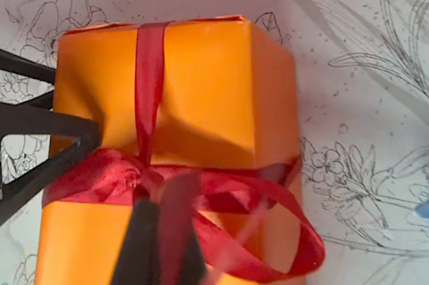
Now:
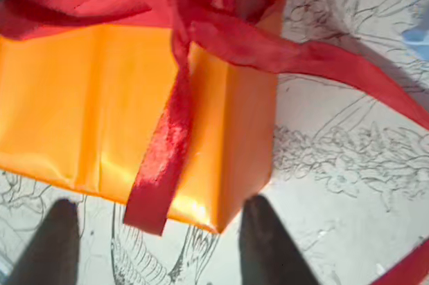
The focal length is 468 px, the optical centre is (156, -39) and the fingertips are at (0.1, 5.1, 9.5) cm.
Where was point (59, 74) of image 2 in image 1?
[98, 257]
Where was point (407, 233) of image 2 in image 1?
out of view
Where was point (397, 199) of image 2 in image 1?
out of view
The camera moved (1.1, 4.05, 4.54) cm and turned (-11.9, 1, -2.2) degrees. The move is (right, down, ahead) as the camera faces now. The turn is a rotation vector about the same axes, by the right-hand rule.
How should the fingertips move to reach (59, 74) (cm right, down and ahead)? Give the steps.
Match in image 1: (98, 257)
Lens distortion: small, but non-square pixels can throw off triangulation
Depth by eye ≈ 24.4 cm
Right of the camera ≈ -5.1 cm
Down from the camera ≈ 5.5 cm
From the fingertips = (right, down, depth) - fingertips = (-5.1, 5.5, 24.4) - (0.1, 5.1, 9.5) = (-5.2, 0.4, 14.9) cm
Is that point where the fingertips would close? no
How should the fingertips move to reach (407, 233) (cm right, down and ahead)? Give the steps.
Match in image 1: out of view, so can't triangulate
Depth by eye ≈ 26.1 cm
Right of the camera ≈ 14.0 cm
Down from the camera ≈ 14.2 cm
From the fingertips = (right, down, depth) - fingertips = (14.0, 14.2, 26.1) - (0.1, 5.1, 9.5) = (13.9, 9.1, 16.6) cm
Is that point where the fingertips would close? no
